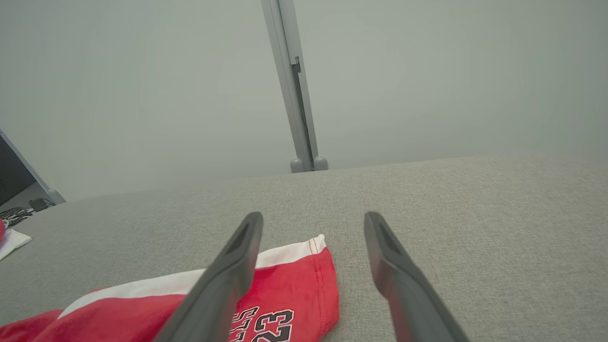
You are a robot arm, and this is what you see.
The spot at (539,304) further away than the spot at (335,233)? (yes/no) no
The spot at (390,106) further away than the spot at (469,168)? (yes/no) yes
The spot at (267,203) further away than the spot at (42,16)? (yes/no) no
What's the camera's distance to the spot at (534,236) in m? around 0.221 m
